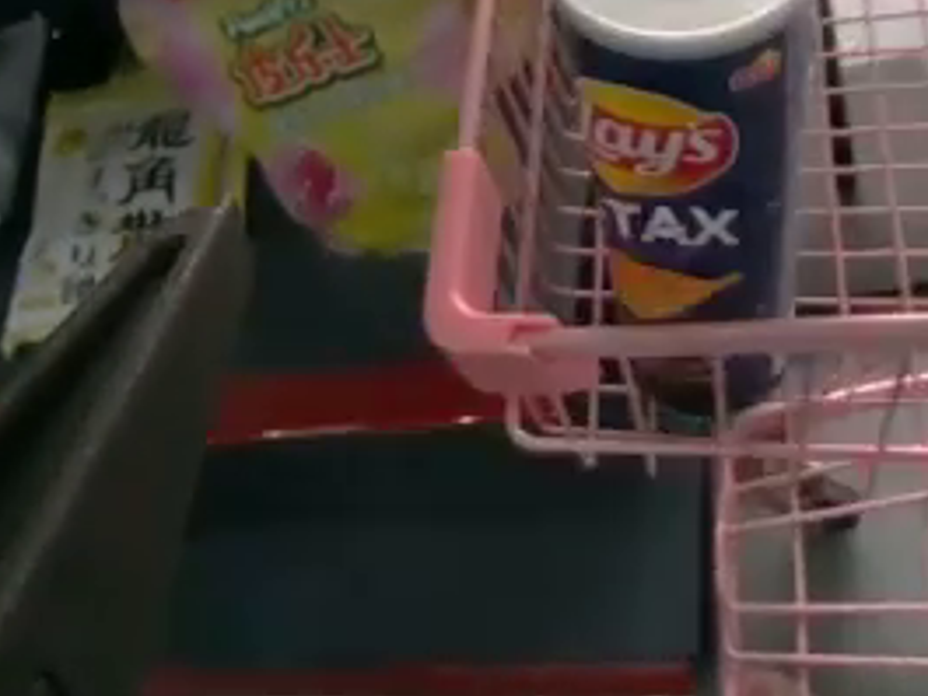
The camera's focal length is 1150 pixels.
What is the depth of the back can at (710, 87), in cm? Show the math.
Physical size ≈ 5.8 cm
Edges: (579, 87), (807, 87)
Size in the image = 807 - 579 = 228 px
Depth = focal length × physical size / size in the image = 1150 × 5.8 / 228 = 29.3 cm
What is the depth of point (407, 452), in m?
1.011
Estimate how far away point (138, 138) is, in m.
0.705
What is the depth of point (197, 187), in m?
0.678
